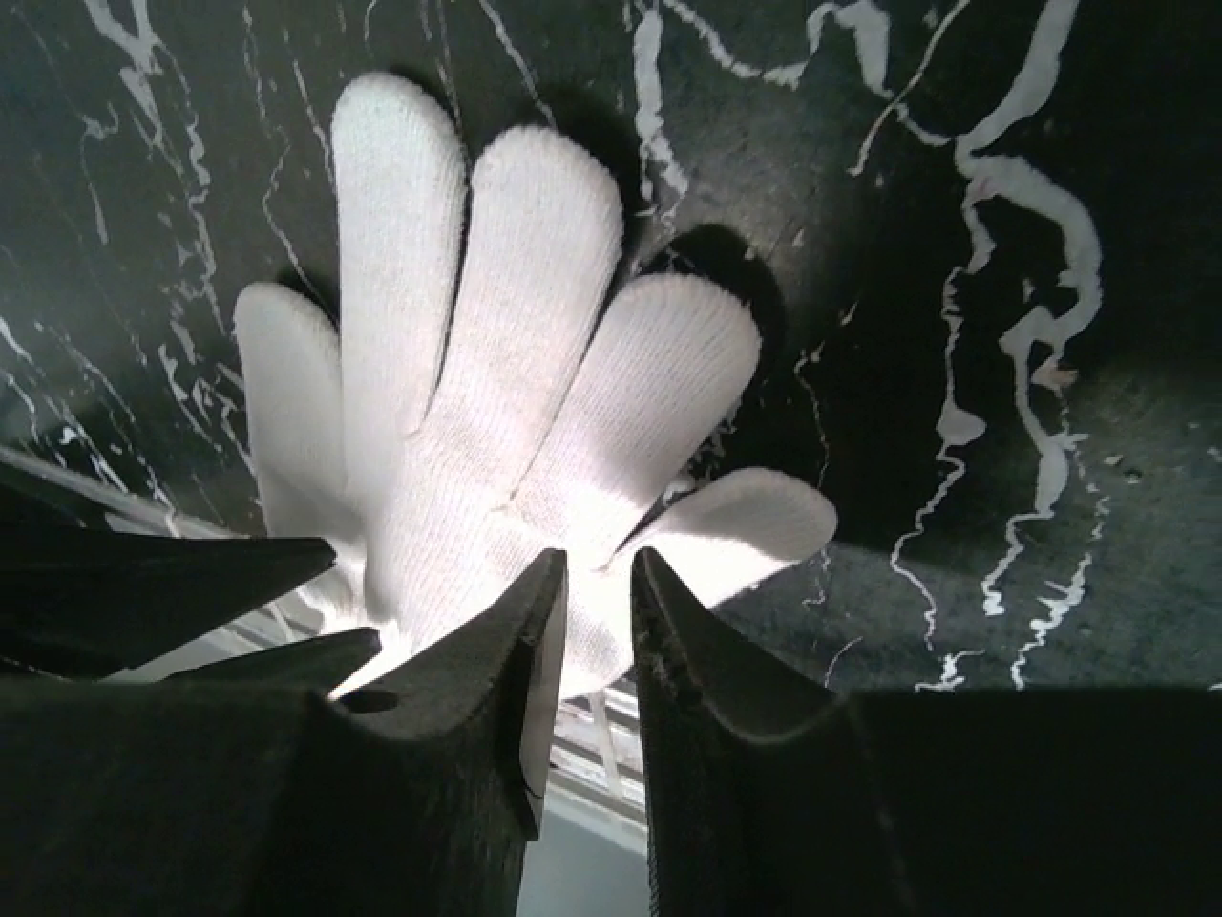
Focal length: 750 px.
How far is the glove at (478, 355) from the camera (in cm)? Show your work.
True span ≈ 14.8 cm
Opposite edges: (360, 80), (617, 676)
Apparent span = √((617 − 360)² + (676 − 80)²) = 649 px
Distance = focal length × true span ÷ apparent span = 750 × 14.8 ÷ 649 = 17.1 cm
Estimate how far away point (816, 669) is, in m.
0.169
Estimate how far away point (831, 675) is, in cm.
16.8
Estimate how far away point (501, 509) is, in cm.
17.5
